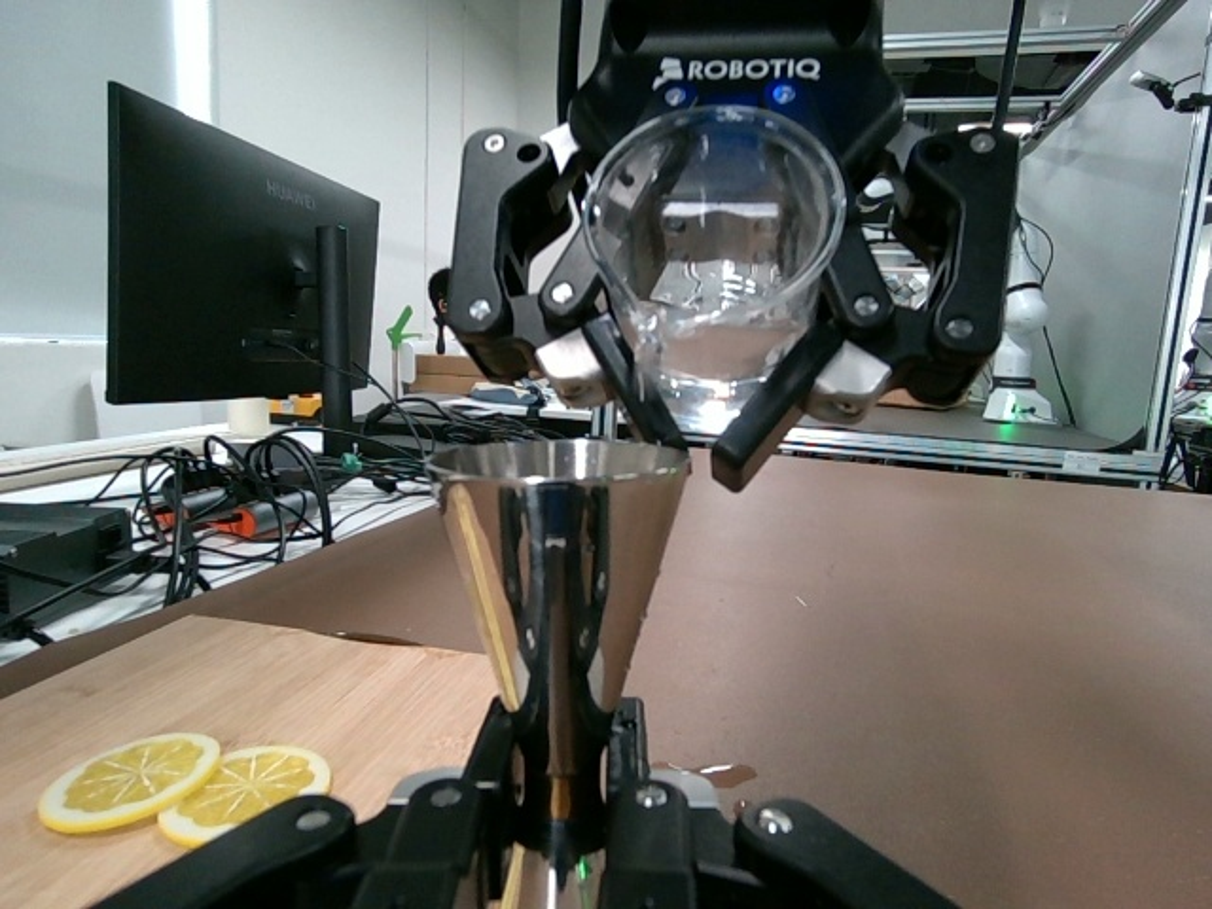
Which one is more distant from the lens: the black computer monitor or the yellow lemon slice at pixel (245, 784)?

the black computer monitor

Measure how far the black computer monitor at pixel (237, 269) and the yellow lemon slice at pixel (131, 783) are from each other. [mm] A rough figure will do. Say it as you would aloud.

seven hundred seventy-three millimetres

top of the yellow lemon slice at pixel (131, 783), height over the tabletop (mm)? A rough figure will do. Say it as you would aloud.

twenty-two millimetres

